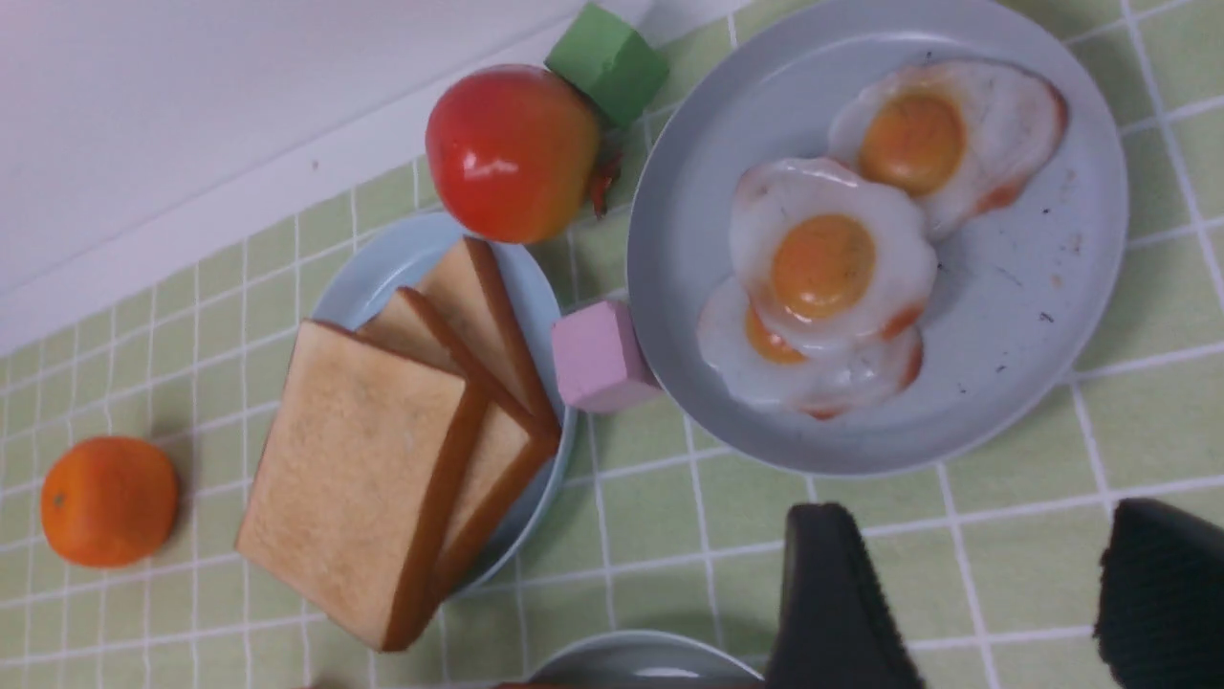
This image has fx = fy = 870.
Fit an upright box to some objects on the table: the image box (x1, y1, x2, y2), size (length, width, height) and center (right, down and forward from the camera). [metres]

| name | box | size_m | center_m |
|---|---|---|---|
| pink cube | [552, 300, 661, 413] | [0.039, 0.035, 0.036] | [0.002, 0.008, 0.365] |
| red apple | [426, 65, 610, 243] | [0.071, 0.051, 0.077] | [-0.034, -0.078, 0.384] |
| green cube | [545, 3, 668, 127] | [0.037, 0.036, 0.035] | [0.001, -0.124, 0.397] |

